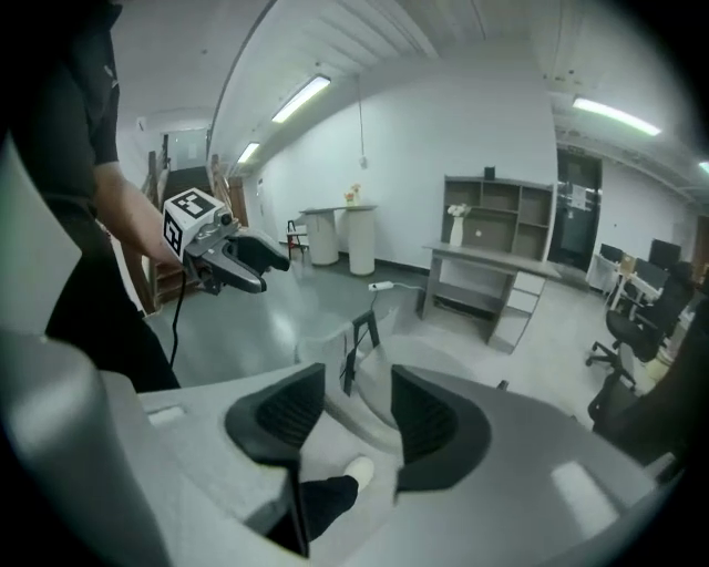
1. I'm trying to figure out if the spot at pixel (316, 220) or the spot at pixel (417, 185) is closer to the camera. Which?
the spot at pixel (417, 185)
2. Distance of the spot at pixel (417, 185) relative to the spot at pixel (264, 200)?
4.23 metres
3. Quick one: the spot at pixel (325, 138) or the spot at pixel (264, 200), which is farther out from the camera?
the spot at pixel (264, 200)
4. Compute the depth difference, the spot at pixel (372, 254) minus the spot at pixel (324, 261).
-0.38 metres
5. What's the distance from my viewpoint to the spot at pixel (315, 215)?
1.97 metres
